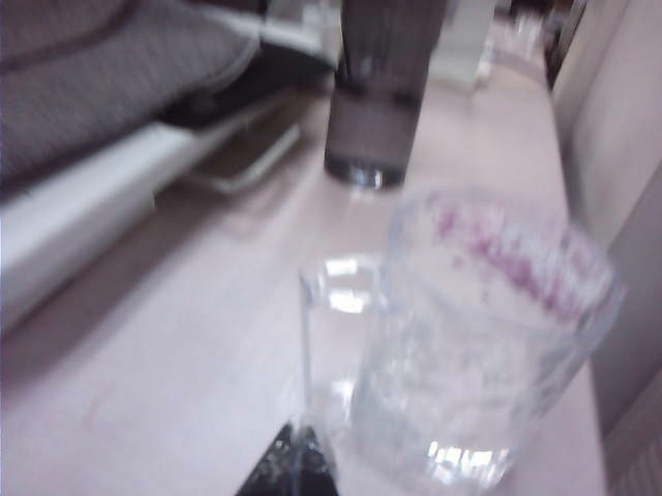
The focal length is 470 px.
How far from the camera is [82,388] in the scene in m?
0.206

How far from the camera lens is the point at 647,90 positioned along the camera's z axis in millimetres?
395

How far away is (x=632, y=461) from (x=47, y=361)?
16.24 inches

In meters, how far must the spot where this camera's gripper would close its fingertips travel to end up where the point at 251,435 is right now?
0.115

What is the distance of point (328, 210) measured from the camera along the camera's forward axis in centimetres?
34.6

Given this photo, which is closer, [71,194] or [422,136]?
[71,194]

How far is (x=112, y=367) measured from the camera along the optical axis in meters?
0.216

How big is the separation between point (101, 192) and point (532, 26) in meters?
0.965

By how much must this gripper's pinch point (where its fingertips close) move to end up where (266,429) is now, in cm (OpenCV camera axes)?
(-2.2, 3.9, 10.7)

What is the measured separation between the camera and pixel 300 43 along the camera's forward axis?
18.24 inches

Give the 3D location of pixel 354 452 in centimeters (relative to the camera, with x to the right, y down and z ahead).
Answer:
(0.6, 8.6, 19.9)

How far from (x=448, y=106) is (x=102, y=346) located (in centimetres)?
46.9

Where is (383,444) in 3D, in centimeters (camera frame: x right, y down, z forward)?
(1.8, 8.0, 19.3)

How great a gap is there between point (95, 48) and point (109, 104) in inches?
3.76

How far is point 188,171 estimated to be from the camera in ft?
1.031

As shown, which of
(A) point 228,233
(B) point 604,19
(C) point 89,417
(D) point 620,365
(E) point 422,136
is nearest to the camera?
(C) point 89,417

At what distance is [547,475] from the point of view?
0.204 metres

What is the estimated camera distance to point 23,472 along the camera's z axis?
0.574 feet

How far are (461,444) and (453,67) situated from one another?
54.9 centimetres

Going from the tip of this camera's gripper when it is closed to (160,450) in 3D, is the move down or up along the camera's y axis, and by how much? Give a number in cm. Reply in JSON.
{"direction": "down", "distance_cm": 4.3}

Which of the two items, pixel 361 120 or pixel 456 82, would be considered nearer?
pixel 361 120

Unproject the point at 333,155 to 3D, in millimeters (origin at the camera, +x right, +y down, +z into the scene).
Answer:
(-5, -76, 377)

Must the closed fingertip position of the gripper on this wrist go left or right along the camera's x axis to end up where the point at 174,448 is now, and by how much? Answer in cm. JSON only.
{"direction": "left", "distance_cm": 5.7}

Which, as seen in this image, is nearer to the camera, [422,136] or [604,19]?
[422,136]

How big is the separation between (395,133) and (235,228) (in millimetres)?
141

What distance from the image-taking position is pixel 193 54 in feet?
1.100

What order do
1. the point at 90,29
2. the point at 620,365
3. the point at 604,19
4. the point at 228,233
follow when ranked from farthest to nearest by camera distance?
the point at 604,19 → the point at 620,365 → the point at 90,29 → the point at 228,233
